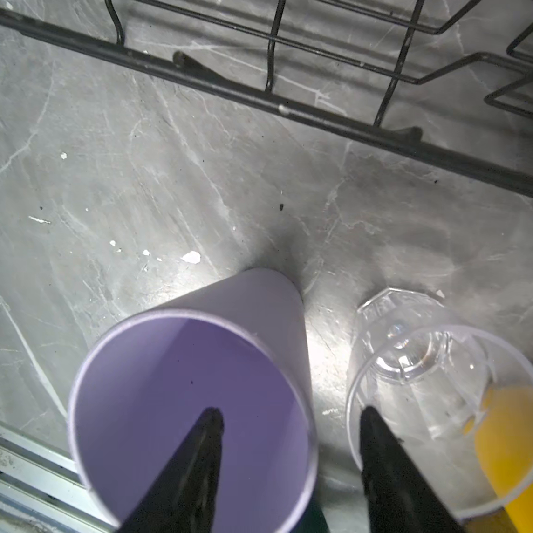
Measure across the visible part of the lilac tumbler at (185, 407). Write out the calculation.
Real span ≈ 8.4 cm
Edges: (69, 419), (310, 396)
Apparent span = sqrt((310 - 69)^2 + (419 - 396)^2) = 242 px
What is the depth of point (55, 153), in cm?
23.4
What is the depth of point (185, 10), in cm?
20.8
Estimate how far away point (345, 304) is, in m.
0.223
